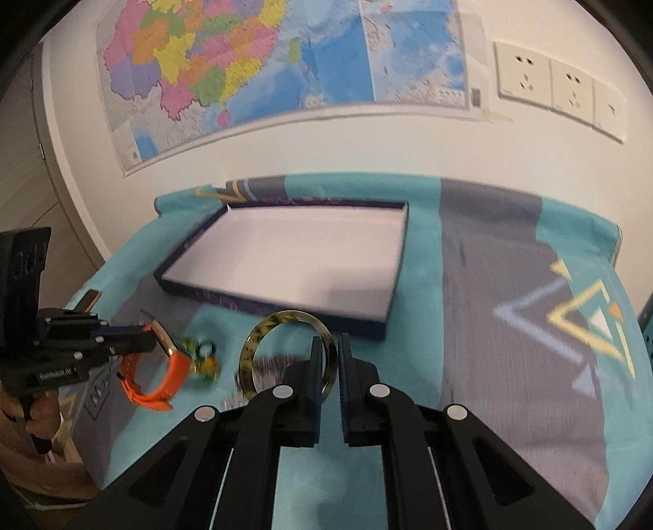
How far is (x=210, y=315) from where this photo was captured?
0.250 meters

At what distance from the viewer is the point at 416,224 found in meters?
0.303

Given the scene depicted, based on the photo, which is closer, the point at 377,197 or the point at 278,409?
the point at 278,409

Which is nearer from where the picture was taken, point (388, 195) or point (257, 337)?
point (257, 337)

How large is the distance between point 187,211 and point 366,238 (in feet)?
1.492

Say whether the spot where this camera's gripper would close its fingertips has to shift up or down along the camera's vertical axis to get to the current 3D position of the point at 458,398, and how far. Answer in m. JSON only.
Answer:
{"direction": "down", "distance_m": 0.048}

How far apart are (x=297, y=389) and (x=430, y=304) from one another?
0.563 feet

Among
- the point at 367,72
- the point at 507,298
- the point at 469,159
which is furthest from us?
the point at 469,159

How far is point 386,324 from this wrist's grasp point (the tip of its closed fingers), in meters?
0.064

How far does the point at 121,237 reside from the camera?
84.4 centimetres

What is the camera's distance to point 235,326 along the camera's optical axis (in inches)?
9.21

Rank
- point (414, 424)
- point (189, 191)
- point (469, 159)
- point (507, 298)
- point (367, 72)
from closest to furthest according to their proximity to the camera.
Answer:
point (414, 424) < point (507, 298) < point (367, 72) < point (469, 159) < point (189, 191)

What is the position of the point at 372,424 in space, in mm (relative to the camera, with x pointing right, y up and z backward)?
(14, -44, -68)

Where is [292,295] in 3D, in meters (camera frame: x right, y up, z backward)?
(-0.037, -0.014, -0.250)

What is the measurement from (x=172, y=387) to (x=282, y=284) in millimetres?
160

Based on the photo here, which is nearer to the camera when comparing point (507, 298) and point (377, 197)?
point (507, 298)

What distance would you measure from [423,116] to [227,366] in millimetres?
384

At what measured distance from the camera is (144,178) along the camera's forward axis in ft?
1.781

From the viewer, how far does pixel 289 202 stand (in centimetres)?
35.3

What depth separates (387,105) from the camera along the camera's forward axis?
0.281 metres

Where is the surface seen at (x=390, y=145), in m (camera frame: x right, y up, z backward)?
(0.092, 0.201, -0.321)

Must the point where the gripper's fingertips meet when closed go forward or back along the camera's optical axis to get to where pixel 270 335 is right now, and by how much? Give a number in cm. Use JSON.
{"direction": "forward", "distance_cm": 9.0}

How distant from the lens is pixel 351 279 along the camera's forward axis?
25.5 cm

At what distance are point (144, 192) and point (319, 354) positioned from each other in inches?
31.70

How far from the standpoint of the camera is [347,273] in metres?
0.261

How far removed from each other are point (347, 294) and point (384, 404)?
0.565 feet

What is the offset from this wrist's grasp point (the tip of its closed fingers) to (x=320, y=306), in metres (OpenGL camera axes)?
(-0.009, 0.013, -0.106)
